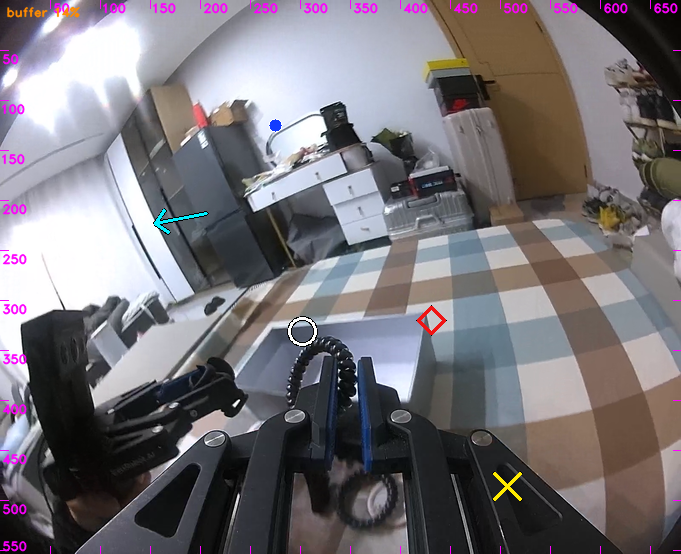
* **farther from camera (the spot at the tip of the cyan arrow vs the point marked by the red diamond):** The spot at the tip of the cyan arrow.
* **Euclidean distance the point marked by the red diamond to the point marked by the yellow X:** 10.7 inches.
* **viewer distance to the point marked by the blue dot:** 72.8 inches.
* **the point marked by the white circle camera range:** 11.5 inches.
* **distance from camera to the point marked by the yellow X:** 1.9 inches.
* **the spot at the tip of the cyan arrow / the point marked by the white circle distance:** 117.8 inches.
